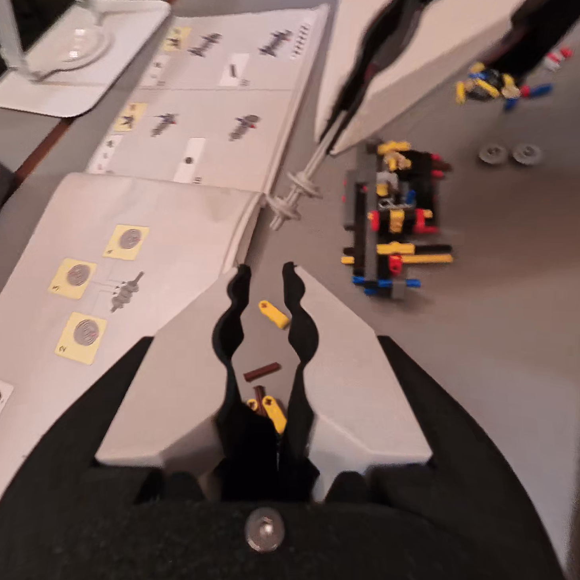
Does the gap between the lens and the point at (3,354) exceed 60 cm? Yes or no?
No
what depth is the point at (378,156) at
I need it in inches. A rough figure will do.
11 in
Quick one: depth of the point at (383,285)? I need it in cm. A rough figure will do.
20 cm
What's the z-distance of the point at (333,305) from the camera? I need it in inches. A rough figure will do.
4 in
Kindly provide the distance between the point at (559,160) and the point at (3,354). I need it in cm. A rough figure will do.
45 cm
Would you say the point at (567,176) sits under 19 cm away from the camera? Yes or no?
No
